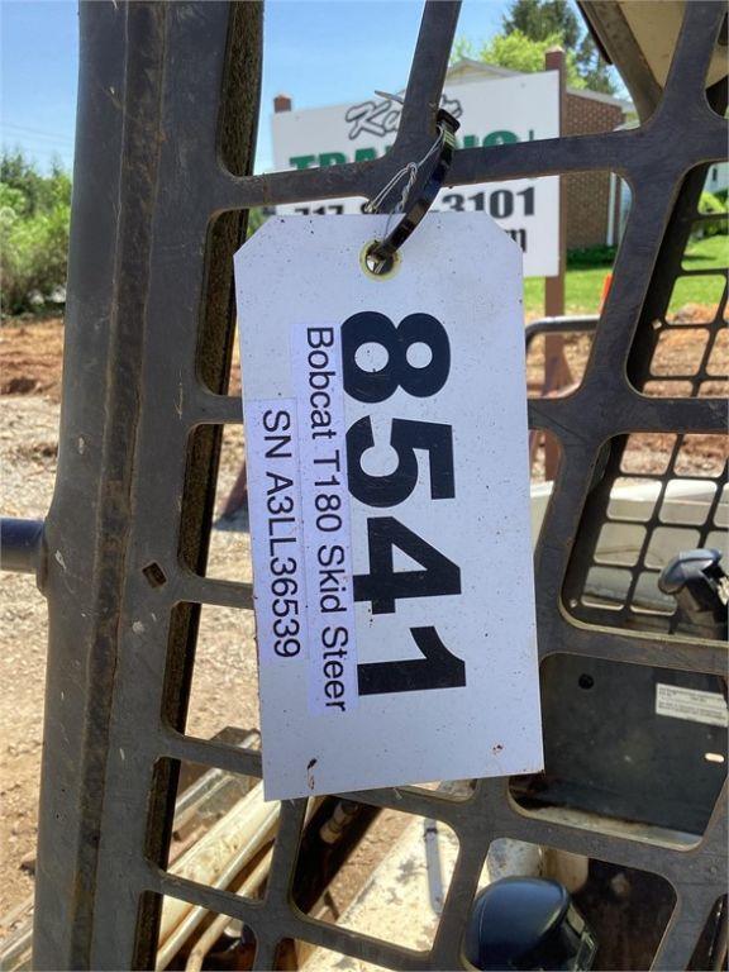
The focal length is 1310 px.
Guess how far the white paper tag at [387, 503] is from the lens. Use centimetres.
35.5 cm.
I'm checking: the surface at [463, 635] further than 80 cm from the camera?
No.
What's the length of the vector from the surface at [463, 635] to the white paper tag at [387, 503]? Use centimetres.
4.3 cm.
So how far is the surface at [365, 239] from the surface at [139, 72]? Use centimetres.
8.4 cm.
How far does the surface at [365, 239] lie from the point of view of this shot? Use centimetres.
35.0 cm.
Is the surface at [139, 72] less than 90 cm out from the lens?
Yes.
